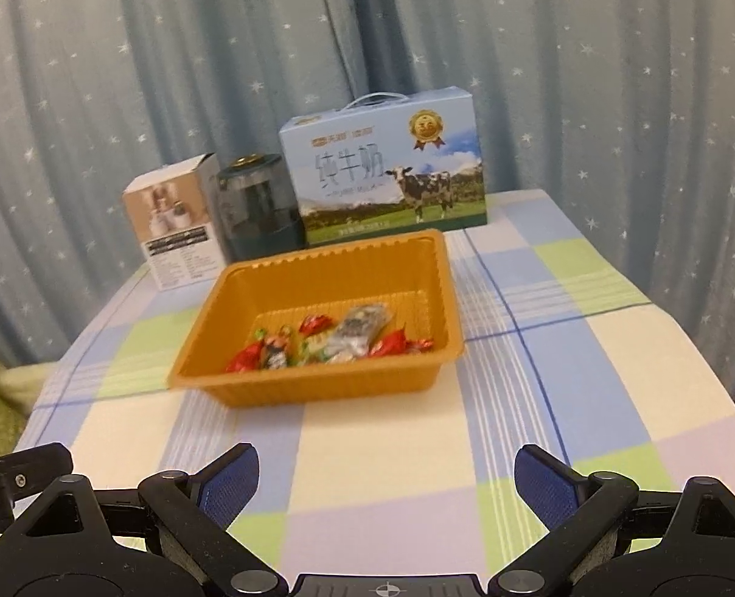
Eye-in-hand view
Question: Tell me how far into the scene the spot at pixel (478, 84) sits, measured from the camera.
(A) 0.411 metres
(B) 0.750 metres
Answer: B

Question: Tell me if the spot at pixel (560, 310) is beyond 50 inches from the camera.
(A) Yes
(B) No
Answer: B

